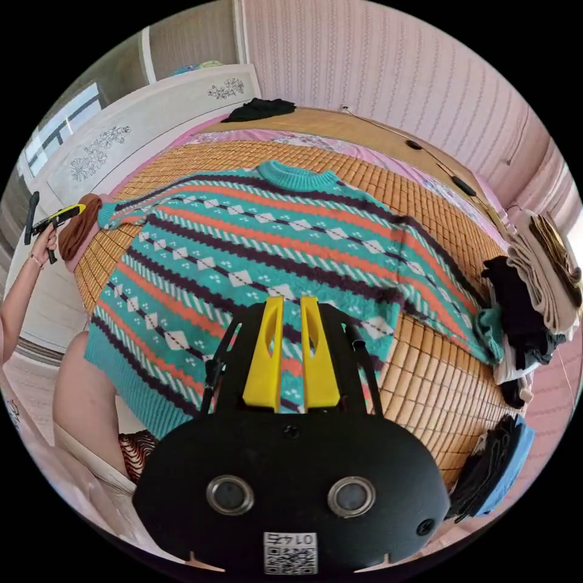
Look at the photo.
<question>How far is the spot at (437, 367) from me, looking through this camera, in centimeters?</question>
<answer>22 centimeters</answer>
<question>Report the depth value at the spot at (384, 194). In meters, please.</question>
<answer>0.39 meters</answer>
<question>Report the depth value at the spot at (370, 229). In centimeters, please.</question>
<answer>30 centimeters</answer>
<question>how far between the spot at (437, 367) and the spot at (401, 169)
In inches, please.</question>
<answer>27 inches</answer>
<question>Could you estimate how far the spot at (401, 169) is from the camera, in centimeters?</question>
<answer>48 centimeters</answer>
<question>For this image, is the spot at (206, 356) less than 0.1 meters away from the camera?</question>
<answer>no</answer>
